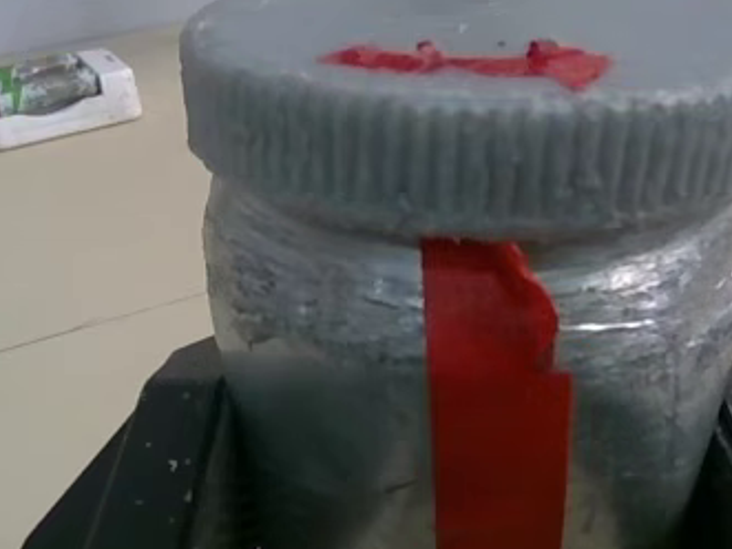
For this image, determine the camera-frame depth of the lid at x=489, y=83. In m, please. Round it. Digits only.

0.06

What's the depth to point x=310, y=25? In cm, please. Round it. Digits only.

7

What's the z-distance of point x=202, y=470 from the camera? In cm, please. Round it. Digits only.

7

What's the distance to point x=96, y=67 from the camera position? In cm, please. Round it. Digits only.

41

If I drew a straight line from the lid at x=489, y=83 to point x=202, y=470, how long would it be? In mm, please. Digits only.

35

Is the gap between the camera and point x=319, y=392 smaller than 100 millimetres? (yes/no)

Yes

